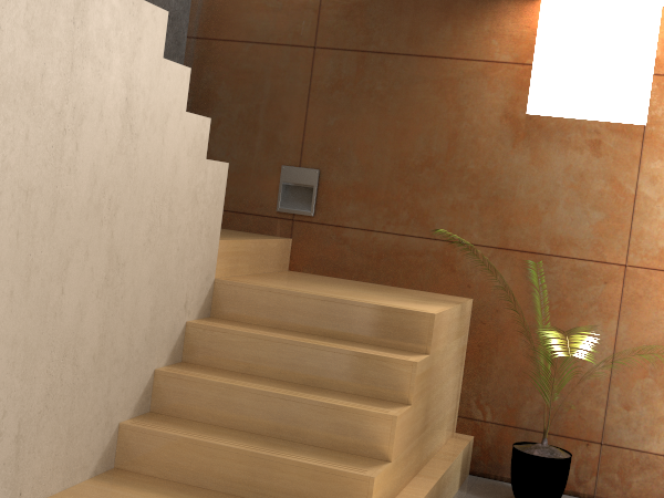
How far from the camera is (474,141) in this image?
5.19 m

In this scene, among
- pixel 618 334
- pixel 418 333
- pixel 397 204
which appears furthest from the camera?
pixel 397 204

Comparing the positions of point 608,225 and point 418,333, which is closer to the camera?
point 418,333

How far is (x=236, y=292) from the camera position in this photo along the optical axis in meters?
4.53

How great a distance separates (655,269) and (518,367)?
2.82 ft

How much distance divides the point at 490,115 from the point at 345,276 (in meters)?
1.17

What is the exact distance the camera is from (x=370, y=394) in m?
4.09

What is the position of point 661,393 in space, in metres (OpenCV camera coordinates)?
(1.65, 0.72, 4.94)

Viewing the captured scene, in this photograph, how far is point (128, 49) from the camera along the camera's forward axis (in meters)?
3.55

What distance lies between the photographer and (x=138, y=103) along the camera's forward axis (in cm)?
367

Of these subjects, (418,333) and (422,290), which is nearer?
(418,333)

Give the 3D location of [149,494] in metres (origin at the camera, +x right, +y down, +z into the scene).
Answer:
(-0.67, 0.90, 3.63)

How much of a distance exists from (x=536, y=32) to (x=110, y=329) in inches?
108

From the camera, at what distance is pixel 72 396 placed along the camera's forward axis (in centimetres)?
352

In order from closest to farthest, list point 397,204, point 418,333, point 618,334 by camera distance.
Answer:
1. point 418,333
2. point 618,334
3. point 397,204

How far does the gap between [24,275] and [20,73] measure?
0.64 m

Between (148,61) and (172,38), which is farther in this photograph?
(172,38)

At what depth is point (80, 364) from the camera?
3.54 meters

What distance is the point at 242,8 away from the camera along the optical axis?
220 inches

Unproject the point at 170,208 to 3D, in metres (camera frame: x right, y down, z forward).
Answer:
(-0.66, -0.17, 4.04)

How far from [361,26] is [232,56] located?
2.54 feet

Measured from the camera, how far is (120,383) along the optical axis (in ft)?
12.6

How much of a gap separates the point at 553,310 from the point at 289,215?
1.54 metres
